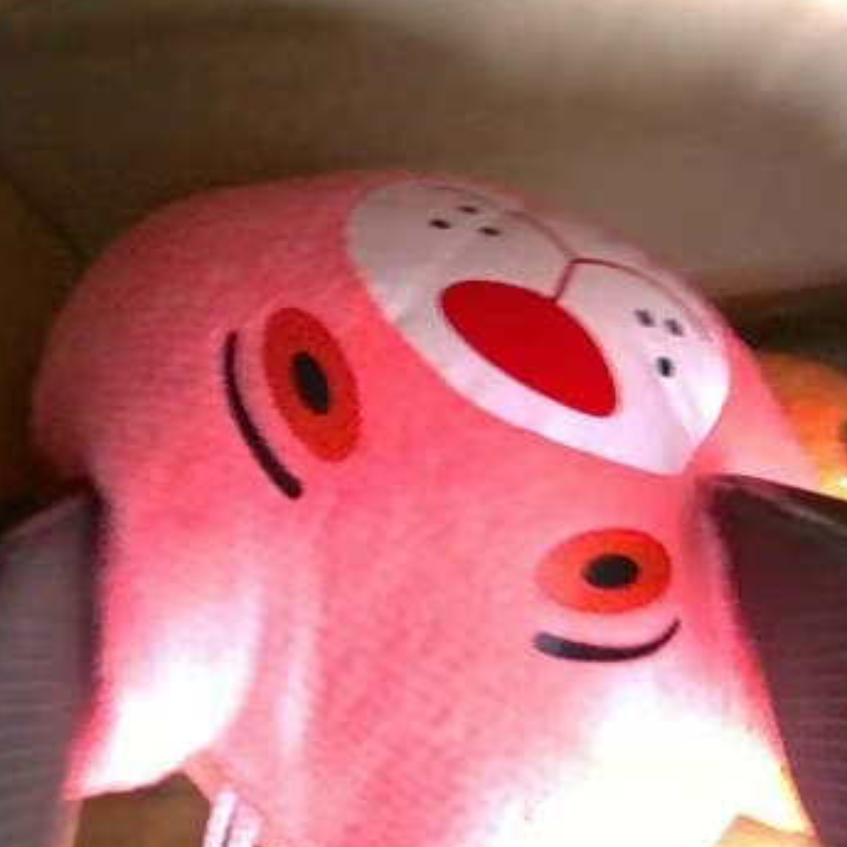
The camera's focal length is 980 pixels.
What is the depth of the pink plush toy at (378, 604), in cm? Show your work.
True size ≈ 6.3 cm
Edges: (102, 604), (730, 604)
Apparent size = 730 - 102 = 628 px
Depth = focal length × true size / apparent size = 980 × 6.3 / 628 = 9.8 cm
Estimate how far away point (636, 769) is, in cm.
9.4
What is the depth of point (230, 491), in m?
0.095
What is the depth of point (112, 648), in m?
0.092
